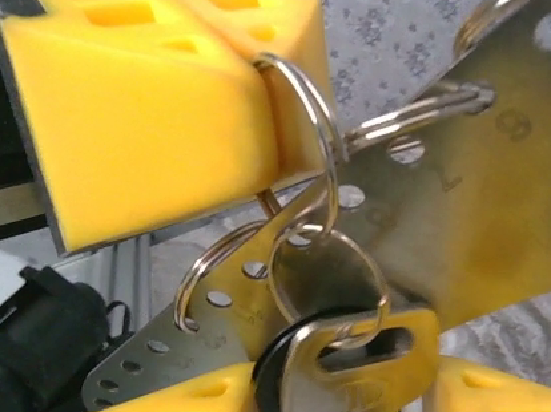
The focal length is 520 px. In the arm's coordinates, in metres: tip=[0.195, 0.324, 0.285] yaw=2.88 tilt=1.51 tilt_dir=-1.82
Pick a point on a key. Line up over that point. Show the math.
Key: at (352, 380)
Spot straight below the gripper: (345, 384)
Error right in the picture ~ 0.003 m
Error up in the picture ~ -0.006 m
Picture right, in the arm's axes = (cos(yaw), sin(yaw)) = (cos(2.88), sin(2.88)) = (-0.966, 0.259)
Picture up, in the arm's axes = (-sin(yaw), cos(yaw)) = (-0.259, -0.966)
Move = error right * picture right + error up * picture up = 0.003 * (-0.966, 0.259) + (-0.006) * (-0.259, -0.966) = (-0.001, 0.007) m
Target = tip + move = (0.195, 0.324) + (-0.001, 0.007) = (0.194, 0.331) m
Distance to move = sqrt((-0.001)**2 + 0.007**2) = 0.007 m
Already lined up (within 0.02 m)? 0.007 < 0.02, so yes
